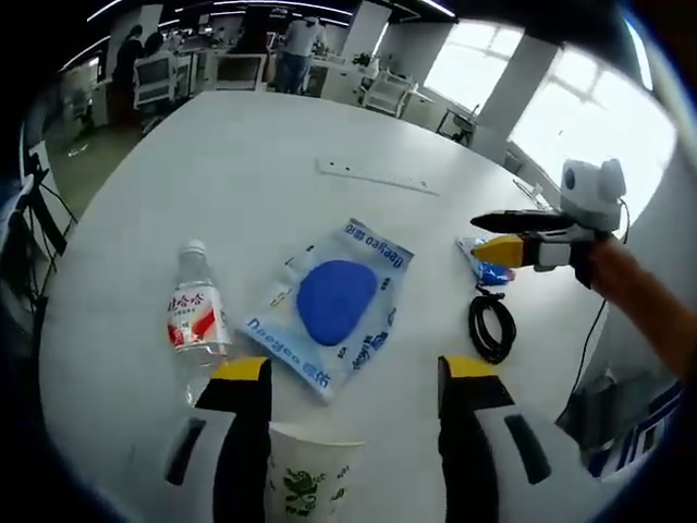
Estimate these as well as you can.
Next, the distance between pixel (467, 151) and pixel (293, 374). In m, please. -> Roughly 1.26 m.
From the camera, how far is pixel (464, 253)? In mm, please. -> Roughly 394 mm.
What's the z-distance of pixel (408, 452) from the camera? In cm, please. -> Roughly 16 cm.
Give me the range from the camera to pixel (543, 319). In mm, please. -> Roughly 371 mm.
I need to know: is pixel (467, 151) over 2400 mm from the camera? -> No.
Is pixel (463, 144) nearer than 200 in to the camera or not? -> Yes.
